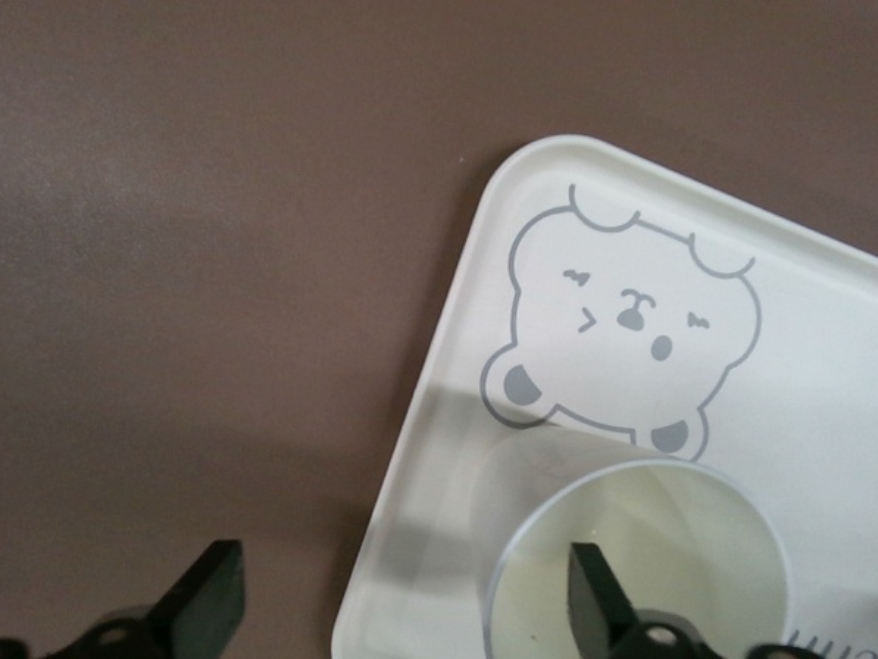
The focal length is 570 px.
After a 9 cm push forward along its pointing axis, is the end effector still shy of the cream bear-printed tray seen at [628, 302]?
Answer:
no
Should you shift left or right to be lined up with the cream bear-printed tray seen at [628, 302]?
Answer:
right
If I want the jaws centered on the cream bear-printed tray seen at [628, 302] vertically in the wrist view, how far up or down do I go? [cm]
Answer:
up 7.9 cm
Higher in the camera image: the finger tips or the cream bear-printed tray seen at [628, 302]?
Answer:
the cream bear-printed tray seen at [628, 302]
